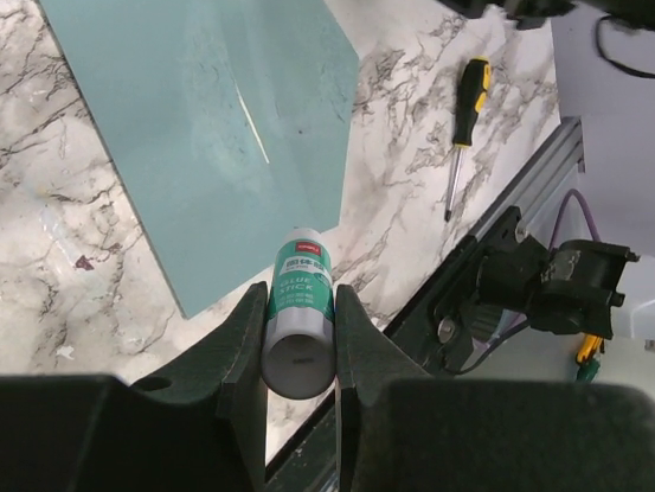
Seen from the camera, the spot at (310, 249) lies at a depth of 15.1 centimeters.
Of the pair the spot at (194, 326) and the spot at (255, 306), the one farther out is the spot at (194, 326).
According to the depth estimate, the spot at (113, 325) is 25.3 centimeters from the camera.
